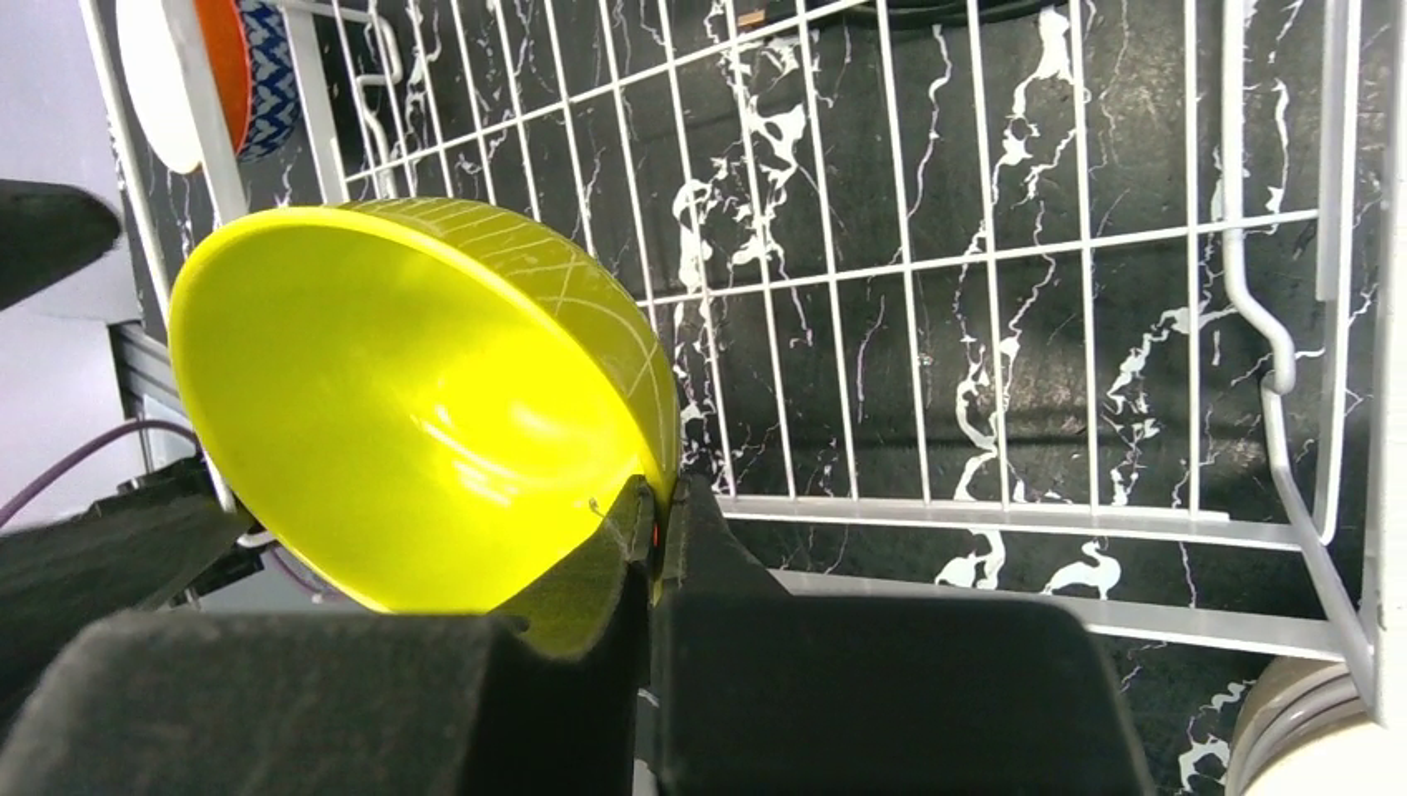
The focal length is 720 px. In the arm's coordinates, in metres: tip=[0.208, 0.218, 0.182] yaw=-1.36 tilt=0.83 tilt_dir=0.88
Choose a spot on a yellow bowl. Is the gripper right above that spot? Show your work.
Yellow bowl: pixel (417, 357)
Going straight down, the gripper lands at: (914, 359)
Gap right in the image ~ -0.079 m
Gap up in the image ~ 0.020 m
Image right, in the arm's axes = (cos(yaw), sin(yaw)) = (cos(-1.36), sin(-1.36)) = (0.209, -0.978)
Image up, in the arm's axes = (-sin(yaw), cos(yaw)) = (0.978, 0.209)
Move = gap right * image right + gap up * image up = -0.079 * (0.209, -0.978) + 0.020 * (0.978, 0.209) = (0.003, 0.081) m
New position = tip + move = (0.208, 0.218) + (0.003, 0.081) = (0.211, 0.299) m
Distance to move = sqrt(0.003**2 + 0.081**2) = 0.081 m
Lined up (within 0.02 m)? 0.081 >= 0.02, so no
